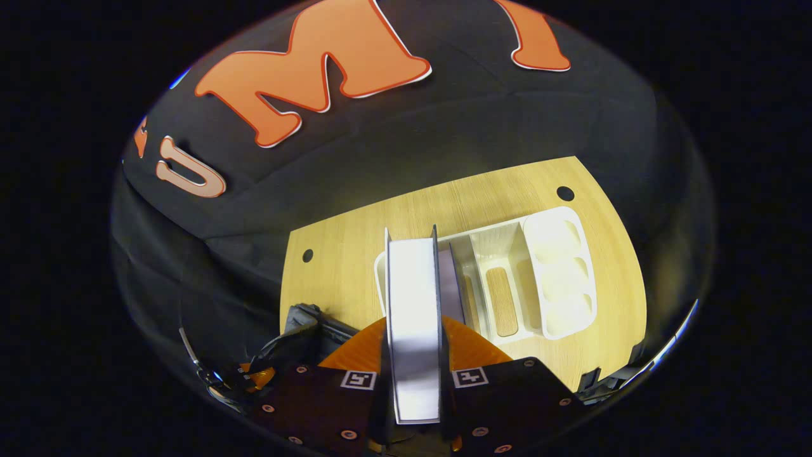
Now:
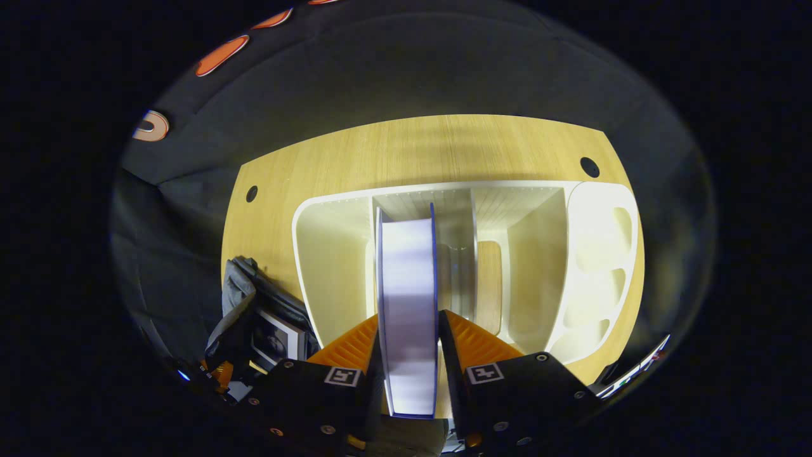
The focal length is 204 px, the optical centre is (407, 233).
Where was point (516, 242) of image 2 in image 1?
[514, 264]
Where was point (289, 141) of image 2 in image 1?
[335, 212]
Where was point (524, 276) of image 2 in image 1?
[525, 282]
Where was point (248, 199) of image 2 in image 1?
[305, 260]
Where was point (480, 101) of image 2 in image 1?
[472, 166]
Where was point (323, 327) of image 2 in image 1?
hidden
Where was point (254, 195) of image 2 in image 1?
[310, 256]
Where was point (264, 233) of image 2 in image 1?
[325, 285]
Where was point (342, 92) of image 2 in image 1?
[376, 175]
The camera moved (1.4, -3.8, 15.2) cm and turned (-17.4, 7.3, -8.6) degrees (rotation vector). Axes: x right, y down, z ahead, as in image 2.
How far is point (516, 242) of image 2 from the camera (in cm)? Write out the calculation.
Same point in image 1: (514, 264)
Lens distortion: too large to triangulate
Estimated depth ≈ 27.2 cm
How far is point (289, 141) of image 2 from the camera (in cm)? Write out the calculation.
Same point in image 1: (335, 212)
Lens distortion: too large to triangulate
Estimated depth ≈ 42.4 cm
